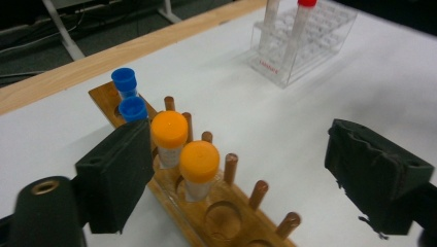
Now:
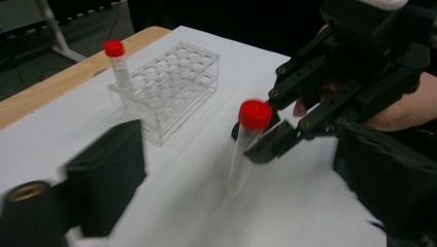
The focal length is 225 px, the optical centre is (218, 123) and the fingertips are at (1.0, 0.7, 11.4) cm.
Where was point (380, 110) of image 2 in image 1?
out of view
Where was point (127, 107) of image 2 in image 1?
[261, 47]
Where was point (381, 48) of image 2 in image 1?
out of view
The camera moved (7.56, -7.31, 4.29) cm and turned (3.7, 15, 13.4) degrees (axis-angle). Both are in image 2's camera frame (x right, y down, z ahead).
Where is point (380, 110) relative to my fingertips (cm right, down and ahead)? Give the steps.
Same point in image 1: out of view, so can't triangulate
Estimated depth ≈ 14.4 cm
Right of the camera = (x − centre x) × depth / focal length = (380 − 218) × 14.4 / 225 = 10.4 cm
Down from the camera = (y − centre y) × depth / focal length = (110 − 123) × 14.4 / 225 = -0.8 cm
Offset = (right, down, depth) − fingertips = (10.4, -0.8, 14.4) − (1.0, 0.7, 11.4) = (9.4, -1.5, 3.0) cm
Between the fingers? no
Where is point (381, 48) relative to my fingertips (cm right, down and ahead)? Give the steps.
Same point in image 1: out of view, so can't triangulate
Estimated depth ≈ 13.6 cm
Right of the camera ≈ 10.0 cm
Down from the camera ≈ -4.6 cm
Offset = (right, down, depth) − fingertips = (10.0, -4.6, 13.6) − (1.0, 0.7, 11.4) = (9.0, -5.3, 2.2) cm
Between the fingers? no
